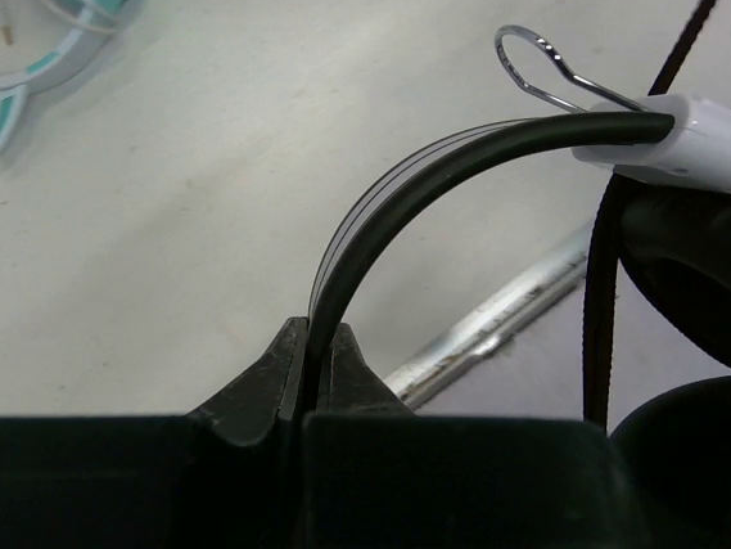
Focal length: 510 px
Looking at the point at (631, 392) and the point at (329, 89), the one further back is the point at (631, 392).
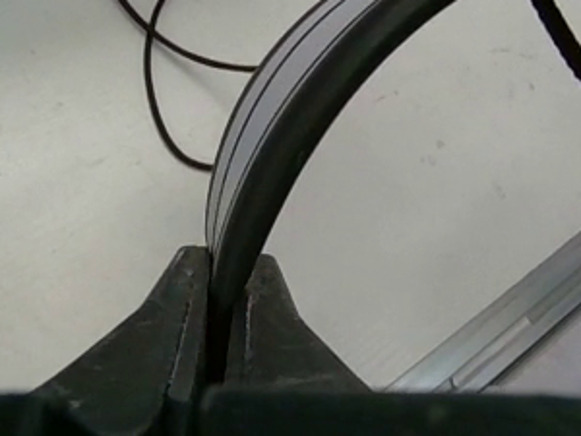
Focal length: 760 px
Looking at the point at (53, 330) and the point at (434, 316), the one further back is the point at (434, 316).
